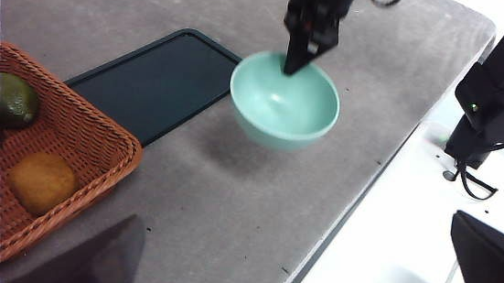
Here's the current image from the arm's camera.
* **the orange-brown fruit left-right offset from the gripper axis (inches):** 10.2 left
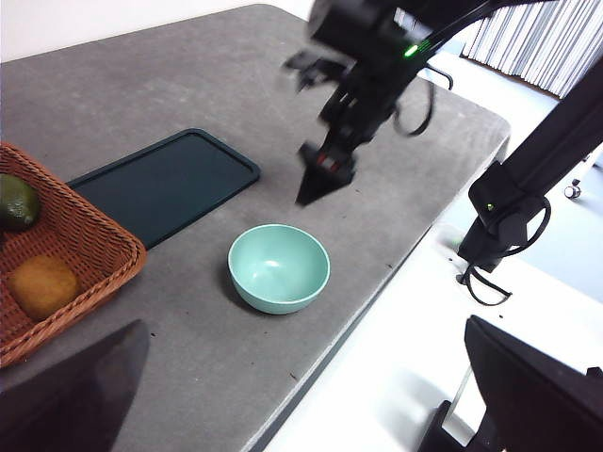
* **the orange-brown fruit left-right offset from the gripper axis (inches):** 10.3 left
